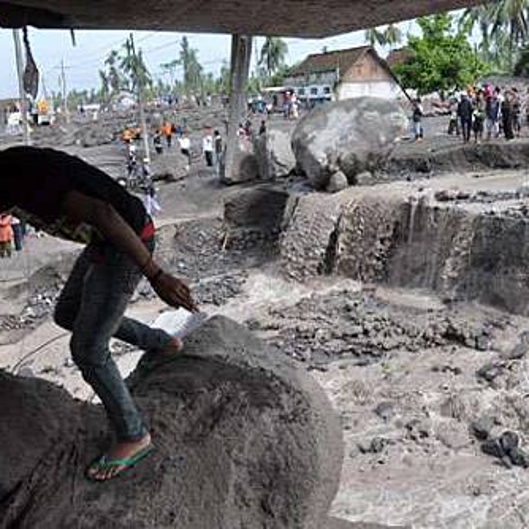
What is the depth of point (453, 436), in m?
7.305
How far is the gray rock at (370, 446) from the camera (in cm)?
731.6
